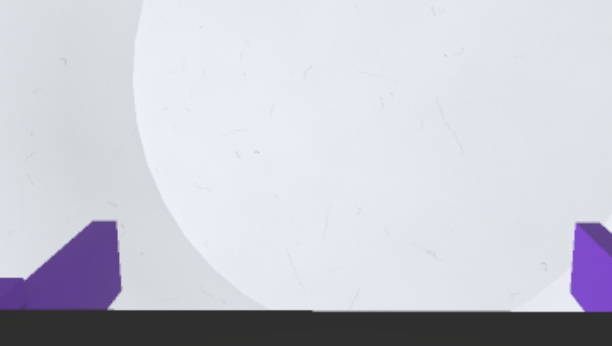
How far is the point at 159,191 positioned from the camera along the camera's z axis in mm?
220

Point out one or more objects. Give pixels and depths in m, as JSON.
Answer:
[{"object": "plate", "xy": [444, 24], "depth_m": 0.185}]

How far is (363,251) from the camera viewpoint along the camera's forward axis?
0.665 feet

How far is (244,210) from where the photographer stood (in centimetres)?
21.2

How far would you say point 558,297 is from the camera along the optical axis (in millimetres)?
186

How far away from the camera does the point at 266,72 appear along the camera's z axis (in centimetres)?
20.3
